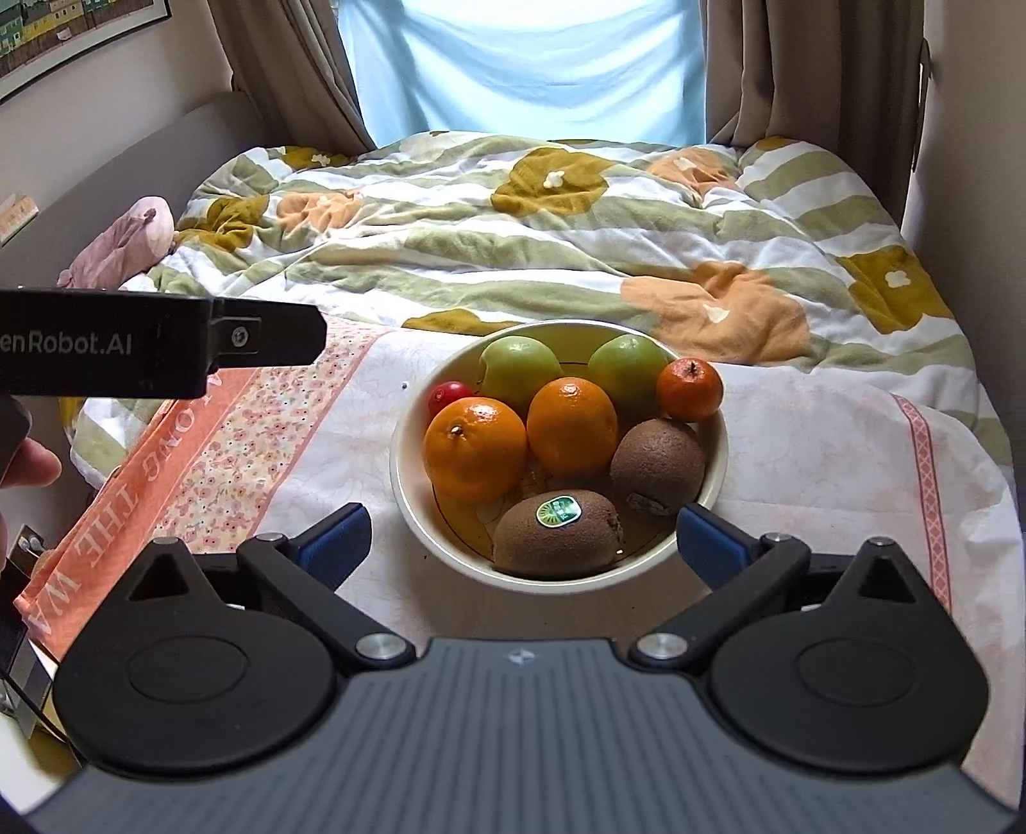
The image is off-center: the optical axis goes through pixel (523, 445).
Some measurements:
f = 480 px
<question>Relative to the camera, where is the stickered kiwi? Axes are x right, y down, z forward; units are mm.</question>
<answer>(18, 67, 223)</answer>
